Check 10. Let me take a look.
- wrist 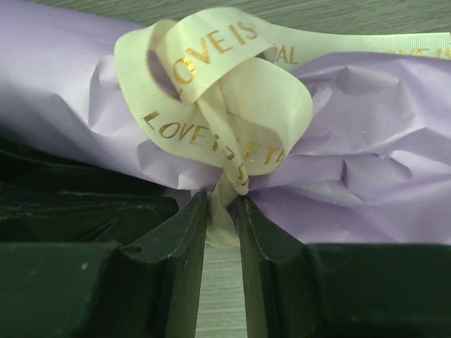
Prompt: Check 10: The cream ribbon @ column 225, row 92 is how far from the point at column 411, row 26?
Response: 0.138 metres

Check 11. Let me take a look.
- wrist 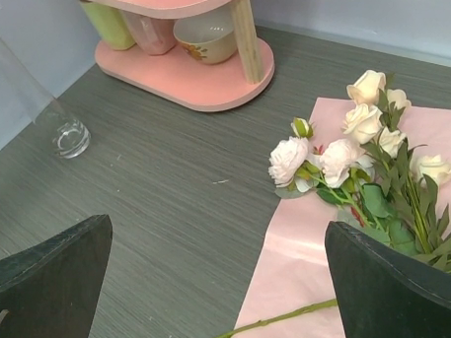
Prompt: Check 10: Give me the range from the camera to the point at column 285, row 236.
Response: 0.088 metres

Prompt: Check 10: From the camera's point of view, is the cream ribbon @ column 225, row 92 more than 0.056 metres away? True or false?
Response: true

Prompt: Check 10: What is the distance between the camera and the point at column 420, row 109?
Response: 0.131 metres

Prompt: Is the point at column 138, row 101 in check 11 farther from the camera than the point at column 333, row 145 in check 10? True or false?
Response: true

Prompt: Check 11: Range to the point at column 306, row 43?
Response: 0.678 metres

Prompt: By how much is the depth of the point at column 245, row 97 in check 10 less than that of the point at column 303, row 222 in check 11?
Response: 0.358 metres

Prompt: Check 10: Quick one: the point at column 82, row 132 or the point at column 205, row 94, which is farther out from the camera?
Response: the point at column 82, row 132

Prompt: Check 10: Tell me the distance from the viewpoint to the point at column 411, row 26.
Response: 0.167 metres

